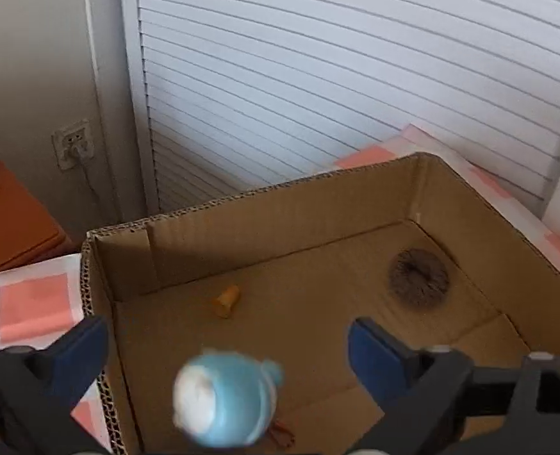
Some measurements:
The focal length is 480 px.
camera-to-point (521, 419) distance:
7.0 centimetres.
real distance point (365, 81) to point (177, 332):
38.1 centimetres.
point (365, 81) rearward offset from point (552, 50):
16.8 centimetres.
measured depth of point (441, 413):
7.6 centimetres.
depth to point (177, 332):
28.8 centimetres.
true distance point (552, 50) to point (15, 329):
50.1 centimetres.
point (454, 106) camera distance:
47.5 centimetres.
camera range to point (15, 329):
28.9 centimetres.
